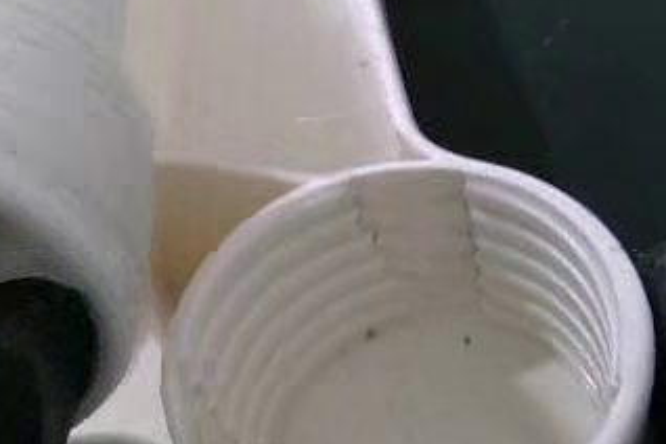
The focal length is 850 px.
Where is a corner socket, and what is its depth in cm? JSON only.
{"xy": [422, 386], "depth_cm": 12.3}
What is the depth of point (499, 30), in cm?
20.5
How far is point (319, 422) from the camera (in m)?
0.122
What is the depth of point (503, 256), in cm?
10.9
